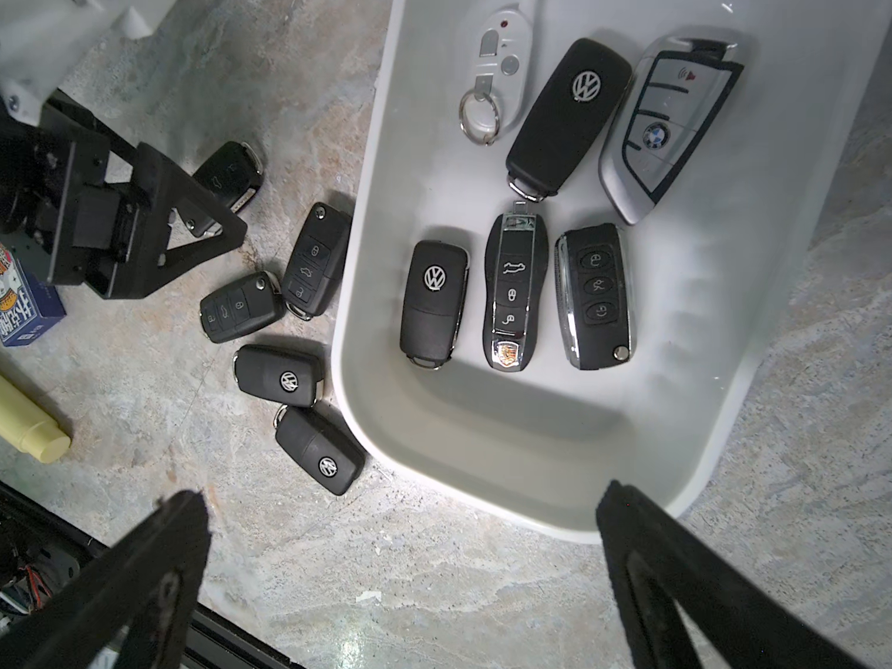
| lateral gap from the jaws to the white storage box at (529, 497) | Right 6.1 centimeters |
| gripper advance to level with the white storage box | 7.4 centimeters |
